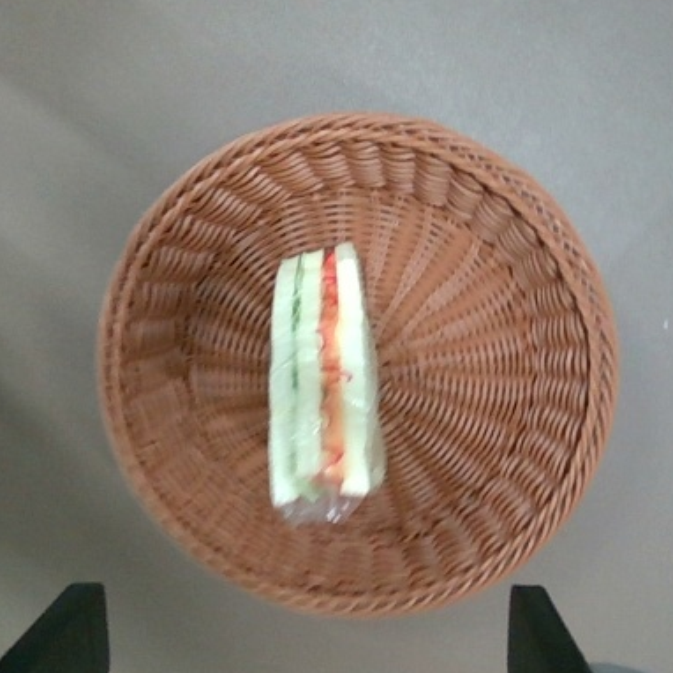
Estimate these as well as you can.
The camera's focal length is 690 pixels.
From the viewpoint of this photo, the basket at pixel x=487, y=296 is 16.1 in away.
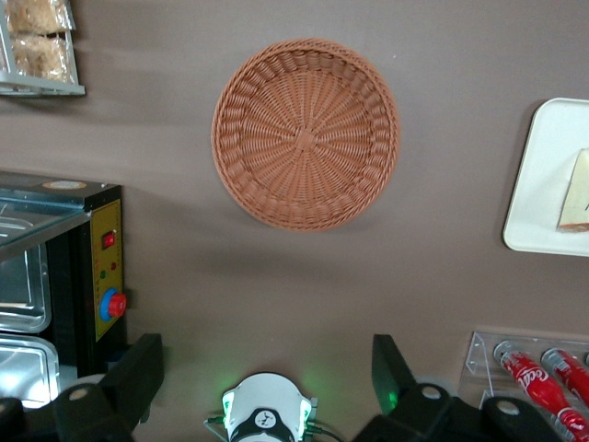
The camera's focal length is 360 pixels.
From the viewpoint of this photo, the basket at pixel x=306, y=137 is 23.4 in away.
